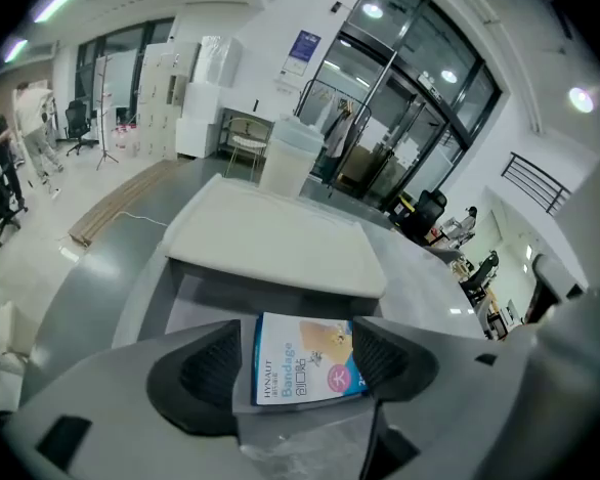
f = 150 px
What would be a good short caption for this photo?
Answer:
Gripper holding a bandage box
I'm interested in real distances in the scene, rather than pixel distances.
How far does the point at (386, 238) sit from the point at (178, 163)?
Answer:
approx 2.68 metres
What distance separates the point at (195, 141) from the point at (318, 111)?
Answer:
Close to 1.86 metres.
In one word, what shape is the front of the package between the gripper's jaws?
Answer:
Rectangular
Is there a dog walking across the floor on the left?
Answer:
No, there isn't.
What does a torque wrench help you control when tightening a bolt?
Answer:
How much turning force is applied
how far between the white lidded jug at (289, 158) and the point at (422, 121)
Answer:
3.56 metres or so.
